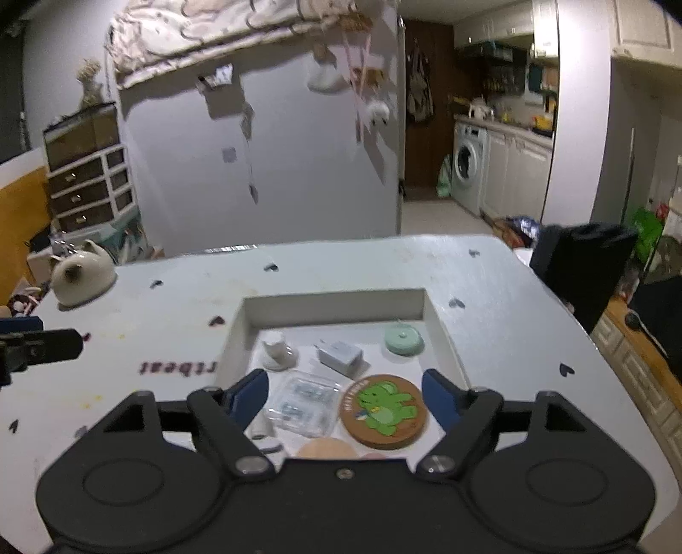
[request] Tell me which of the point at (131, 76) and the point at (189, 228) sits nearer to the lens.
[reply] The point at (131, 76).
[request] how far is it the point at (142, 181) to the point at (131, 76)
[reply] Approx. 18.7 inches.
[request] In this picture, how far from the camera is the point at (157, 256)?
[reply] Approx. 48.6 inches.
